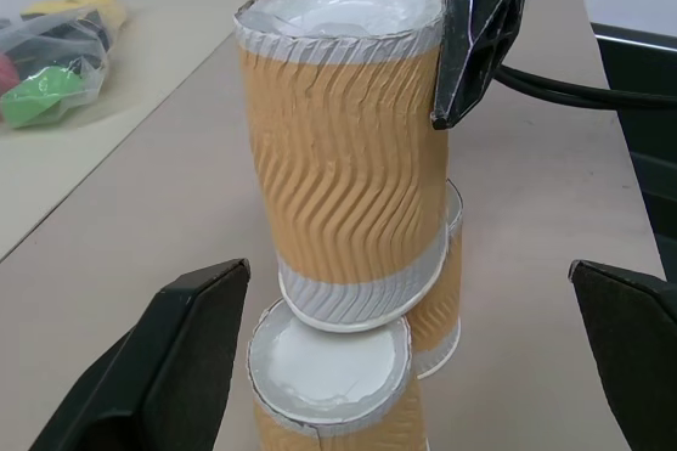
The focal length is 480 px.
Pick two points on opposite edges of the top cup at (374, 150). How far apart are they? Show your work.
Real size ~ 5.0 cm
Opposite edges: (253, 152), (446, 149)
Size in the image = sqrt((446 - 253)**2 + (152 - 149)**2) = 193 px
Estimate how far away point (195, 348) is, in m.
0.072
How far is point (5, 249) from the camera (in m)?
0.292
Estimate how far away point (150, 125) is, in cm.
39.1
